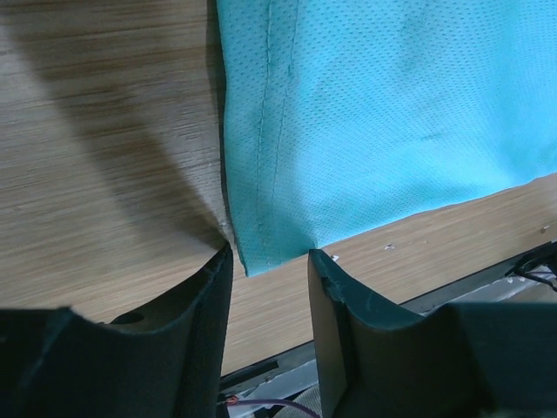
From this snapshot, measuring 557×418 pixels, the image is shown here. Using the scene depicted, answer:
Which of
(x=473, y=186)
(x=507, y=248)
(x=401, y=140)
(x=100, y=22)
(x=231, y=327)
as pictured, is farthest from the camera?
(x=507, y=248)

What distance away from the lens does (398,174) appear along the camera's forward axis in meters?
0.15

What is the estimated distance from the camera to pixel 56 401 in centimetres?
3.3

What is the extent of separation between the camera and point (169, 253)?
13.5 centimetres

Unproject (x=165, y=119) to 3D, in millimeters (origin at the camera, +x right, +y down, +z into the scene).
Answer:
(-28, -23, 85)

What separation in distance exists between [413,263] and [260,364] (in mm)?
210

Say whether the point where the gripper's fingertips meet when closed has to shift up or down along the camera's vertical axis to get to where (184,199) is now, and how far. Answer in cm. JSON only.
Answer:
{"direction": "up", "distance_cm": 2.2}

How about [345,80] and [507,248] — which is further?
[507,248]

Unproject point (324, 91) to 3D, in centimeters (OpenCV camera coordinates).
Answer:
(1.3, -3.4, 9.7)

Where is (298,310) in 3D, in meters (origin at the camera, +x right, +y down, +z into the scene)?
(0.015, 0.079, 0.273)

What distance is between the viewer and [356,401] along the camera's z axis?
6.9cm

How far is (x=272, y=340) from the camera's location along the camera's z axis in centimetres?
32.3

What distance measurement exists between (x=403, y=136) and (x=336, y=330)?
0.08 metres

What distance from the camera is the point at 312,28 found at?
8.0 cm

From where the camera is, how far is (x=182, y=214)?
11.8 cm

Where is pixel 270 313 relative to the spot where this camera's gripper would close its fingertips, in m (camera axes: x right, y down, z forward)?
(-0.003, 0.058, 0.104)

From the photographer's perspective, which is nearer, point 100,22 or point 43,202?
point 100,22

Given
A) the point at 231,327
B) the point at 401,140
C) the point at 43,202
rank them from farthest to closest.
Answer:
the point at 231,327, the point at 401,140, the point at 43,202

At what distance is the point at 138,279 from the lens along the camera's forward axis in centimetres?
14.2

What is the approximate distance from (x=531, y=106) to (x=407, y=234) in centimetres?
10.4

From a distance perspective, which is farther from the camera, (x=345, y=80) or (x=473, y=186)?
(x=473, y=186)

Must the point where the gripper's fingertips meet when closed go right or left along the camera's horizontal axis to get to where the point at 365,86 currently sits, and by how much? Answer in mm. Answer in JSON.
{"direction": "right", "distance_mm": 29}

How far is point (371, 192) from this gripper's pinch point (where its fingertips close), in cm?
5.1

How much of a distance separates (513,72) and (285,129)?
0.09 m

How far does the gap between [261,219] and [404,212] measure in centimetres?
8.1

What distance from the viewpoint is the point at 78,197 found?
0.308ft

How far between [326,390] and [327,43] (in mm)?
90
